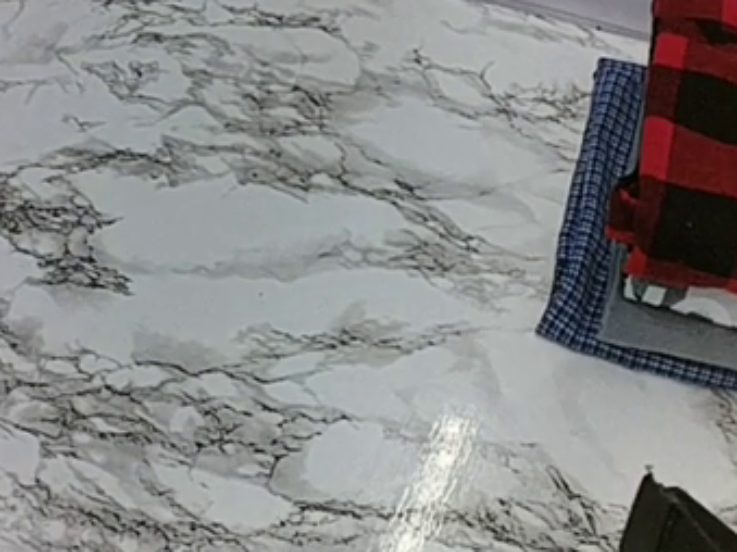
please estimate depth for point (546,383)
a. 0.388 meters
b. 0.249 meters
a. 0.388 meters
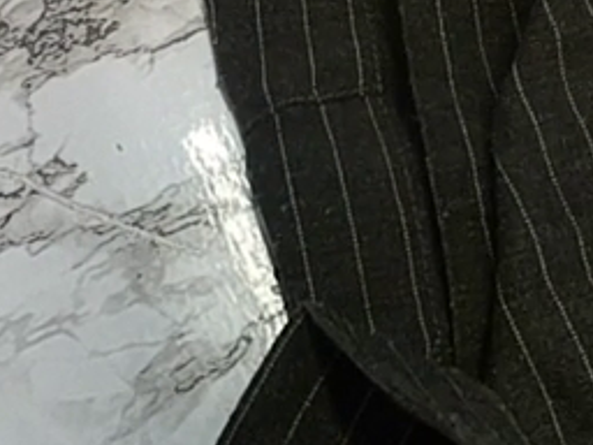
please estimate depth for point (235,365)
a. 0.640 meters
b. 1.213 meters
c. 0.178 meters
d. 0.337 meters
c. 0.178 meters
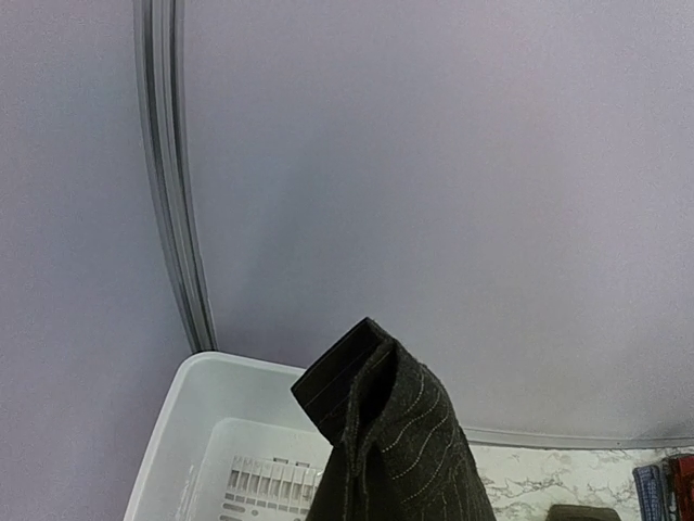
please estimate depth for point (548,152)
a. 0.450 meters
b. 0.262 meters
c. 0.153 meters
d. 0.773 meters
b. 0.262 meters
